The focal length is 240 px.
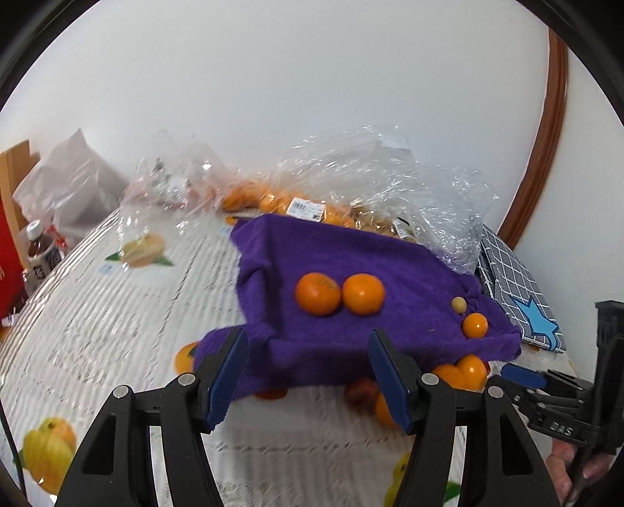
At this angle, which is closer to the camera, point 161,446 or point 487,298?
point 161,446

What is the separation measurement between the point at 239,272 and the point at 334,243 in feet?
0.56

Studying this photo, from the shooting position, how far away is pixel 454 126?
399 mm

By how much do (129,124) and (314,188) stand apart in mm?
426

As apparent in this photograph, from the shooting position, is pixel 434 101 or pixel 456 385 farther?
pixel 434 101

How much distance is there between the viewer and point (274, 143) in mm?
406

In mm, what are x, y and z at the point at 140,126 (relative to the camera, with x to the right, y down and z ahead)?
(-346, -296, 335)

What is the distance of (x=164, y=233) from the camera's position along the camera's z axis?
0.851 ft

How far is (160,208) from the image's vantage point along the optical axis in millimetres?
255

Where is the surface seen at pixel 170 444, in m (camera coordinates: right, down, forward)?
(-0.036, 0.046, 0.043)

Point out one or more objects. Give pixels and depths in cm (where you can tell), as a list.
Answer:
- blue star (539,320)
- purple towel (351,265): 31.3 cm
- bottle (41,250)
- small yellow-green fruit (458,304): 27.0 cm
- small orange fruit (475,325): 23.2 cm

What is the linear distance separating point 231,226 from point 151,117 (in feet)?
1.05

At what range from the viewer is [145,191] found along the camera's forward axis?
0.782 ft

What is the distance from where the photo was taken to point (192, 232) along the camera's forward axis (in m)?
0.29

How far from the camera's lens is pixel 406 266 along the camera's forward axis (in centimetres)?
35.1

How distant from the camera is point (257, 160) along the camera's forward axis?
41.9cm

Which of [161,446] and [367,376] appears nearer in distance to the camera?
[161,446]

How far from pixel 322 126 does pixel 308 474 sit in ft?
1.62
